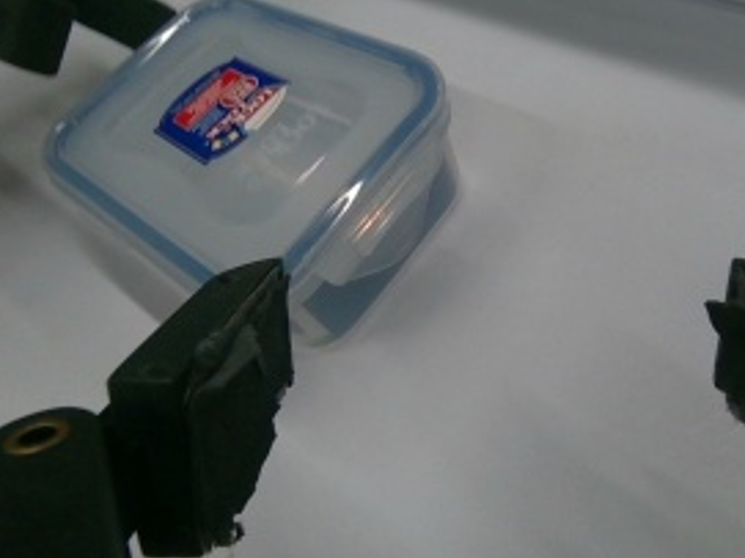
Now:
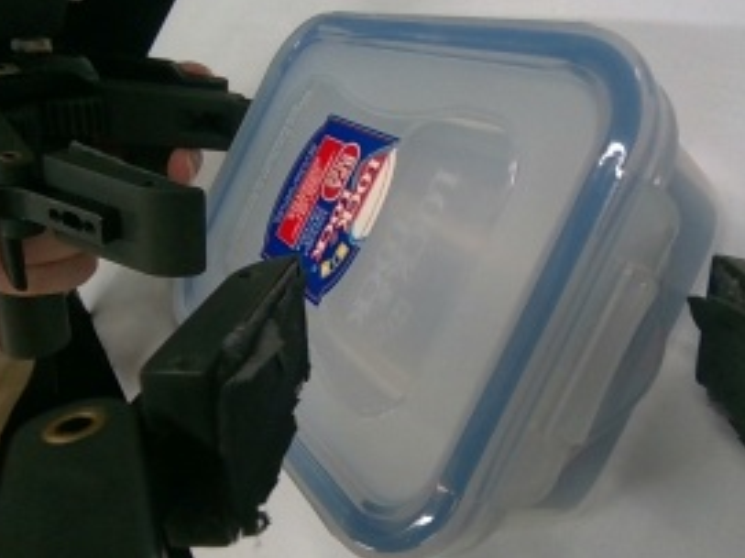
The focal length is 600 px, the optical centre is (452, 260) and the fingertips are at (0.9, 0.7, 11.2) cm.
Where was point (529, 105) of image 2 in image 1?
[378, 85]
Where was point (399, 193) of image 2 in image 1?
[285, 111]
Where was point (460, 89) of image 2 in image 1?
[336, 66]
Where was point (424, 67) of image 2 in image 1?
[314, 48]
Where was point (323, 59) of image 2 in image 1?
[233, 21]
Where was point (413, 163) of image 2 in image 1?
[296, 98]
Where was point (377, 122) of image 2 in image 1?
[273, 69]
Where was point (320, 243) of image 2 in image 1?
[214, 129]
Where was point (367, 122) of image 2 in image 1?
[264, 67]
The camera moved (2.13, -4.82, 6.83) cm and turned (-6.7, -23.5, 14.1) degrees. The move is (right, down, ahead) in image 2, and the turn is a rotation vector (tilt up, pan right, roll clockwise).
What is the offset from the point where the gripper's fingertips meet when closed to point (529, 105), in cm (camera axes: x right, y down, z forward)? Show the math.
Same point in image 1: (378, 85)
Lens distortion: small
Corrected for the turn = (378, 85) rotated by (6.7, 23.5, -14.1) degrees = (576, -5)
Shift in y = -5 − 105 = -110 px
Pixels from centre = -5 − 260 = -265 px
Depth = (focal length × move down − pixels from centre × move ahead) / shift = (600 × (-4.82) − (-265) × 6.83) / (-110) = (-2892 − (-1809.95)) / (-110) = -1082.05 / (-110) = 9.8 cm
Right of the camera = (x − centre x) × depth / focal length = (529 − 452) × 9.8 / 600 = 1.3 cm
Down from the camera = (y − centre y) × depth / focal length = (105 − 260) × 9.8 / 600 = -2.5 cm
From the fingertips = (right, down, depth) − fingertips = (1.3, -2.5, 9.8) − (0.9, 0.7, 11.2) = (0.4, -3.2, -1.4) cm
Between the fingers? no
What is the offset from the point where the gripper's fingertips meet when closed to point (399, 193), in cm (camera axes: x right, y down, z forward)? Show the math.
Same point in image 1: (285, 111)
Lens distortion: small
Corrected for the turn = (285, 111) rotated by (6.7, 23.5, -14.1) degrees = (492, 57)
Shift in y = 57 − 193 = -136 px
Pixels from centre = 57 − 260 = -203 px
Depth = (focal length × move down − pixels from centre × move ahead) / shift = (600 × (-4.82) − (-203) × 6.83) / (-136) = (-2892 − (-1386.49)) / (-136) = -1505.51 / (-136) = 11.1 cm
Right of the camera = (x − centre x) × depth / focal length = (399 − 452) × 11.1 / 600 = -1.0 cm
Down from the camera = (y − centre y) × depth / focal length = (193 − 260) × 11.1 / 600 = -1.2 cm
From the fingertips = (right, down, depth) − fingertips = (-1.0, -1.2, 11.1) − (0.9, 0.7, 11.2) = (-1.9, -1.9, -0.1) cm
Between the fingers? no
